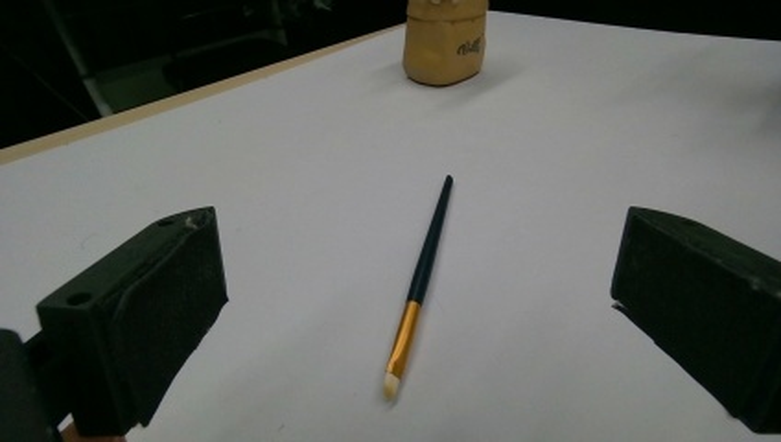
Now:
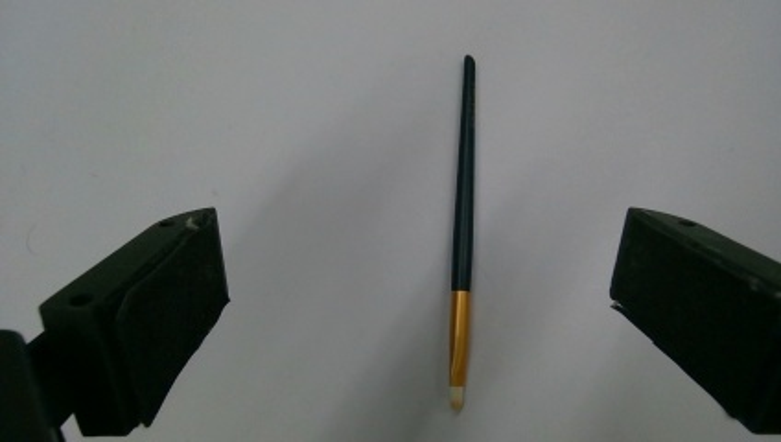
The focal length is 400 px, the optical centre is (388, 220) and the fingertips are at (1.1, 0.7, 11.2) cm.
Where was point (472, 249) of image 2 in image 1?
[430, 273]
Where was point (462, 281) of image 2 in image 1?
[416, 294]
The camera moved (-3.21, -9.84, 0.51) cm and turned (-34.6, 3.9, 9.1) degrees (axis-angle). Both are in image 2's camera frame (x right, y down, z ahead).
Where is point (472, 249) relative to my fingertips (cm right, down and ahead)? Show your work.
Match in image 1: (430, 273)
Lens distortion: small
Without the rotation = (430, 273) rotated by (34.6, -3.9, -9.1) degrees = (393, 11)
Disparity in y = 11 - 249 = -238 px
Pixels from centre = 11 - 220 = -209 px
Depth = (focal length · move down - pixels from centre · move ahead) / disparity = (400 · (-9.84) - (-209) · 0.51) / (-238) = (-3936 - (-106.59)) / (-238) = -3829.41 / (-238) = 16.1 cm
Right of the camera = (x - centre x) · depth / focal length = (472 - 388) · 16.1 / 400 = 3.4 cm
Down from the camera = (y - centre y) · depth / focal length = (249 - 220) · 16.1 / 400 = 1.2 cm
Offset = (right, down, depth) - fingertips = (3.4, 1.2, 16.1) - (1.1, 0.7, 11.2) = (2.3, 0.5, 4.9) cm
Between the fingers? no
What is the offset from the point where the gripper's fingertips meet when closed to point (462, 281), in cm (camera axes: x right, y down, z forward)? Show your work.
Match in image 1: (416, 294)
Lens distortion: small
Without the rotation = (416, 294) rotated by (34.6, -3.9, -9.1) degrees = (381, 38)
Disparity in y = 38 - 281 = -243 px
Pixels from centre = 38 - 220 = -182 px
Depth = (focal length · move down - pixels from centre · move ahead) / disparity = (400 · (-9.84) - (-182) · 0.51) / (-243) = (-3936 - (-92.82)) / (-243) = -3843.18 / (-243) = 15.8 cm
Right of the camera = (x - centre x) · depth / focal length = (462 - 388) · 15.8 / 400 = 2.9 cm
Down from the camera = (y - centre y) · depth / focal length = (281 - 220) · 15.8 / 400 = 2.4 cm
Offset = (right, down, depth) - fingertips = (2.9, 2.4, 15.8) - (1.1, 0.7, 11.2) = (1.8, 1.7, 4.6) cm
Between the fingers? no
